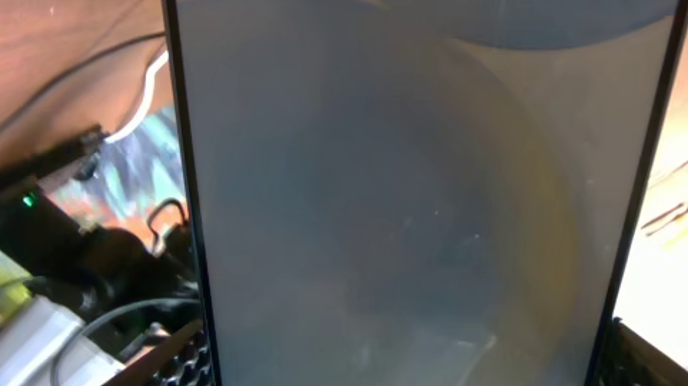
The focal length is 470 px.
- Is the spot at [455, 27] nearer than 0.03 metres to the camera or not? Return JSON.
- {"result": false}
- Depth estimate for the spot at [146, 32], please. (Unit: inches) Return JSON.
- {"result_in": 18.4}
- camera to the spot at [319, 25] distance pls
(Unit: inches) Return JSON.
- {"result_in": 2.7}
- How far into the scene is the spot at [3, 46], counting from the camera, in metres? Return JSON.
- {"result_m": 0.311}
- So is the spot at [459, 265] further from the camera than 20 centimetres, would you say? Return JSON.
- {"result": false}
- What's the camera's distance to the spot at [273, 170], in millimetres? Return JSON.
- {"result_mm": 78}
